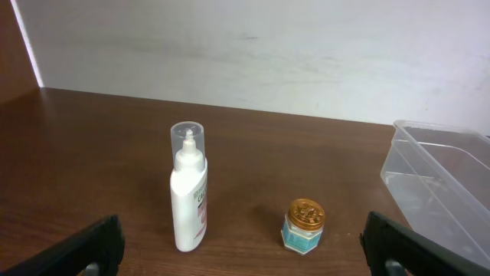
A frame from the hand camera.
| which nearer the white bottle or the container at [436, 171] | the white bottle |
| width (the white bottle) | 3.4 cm |
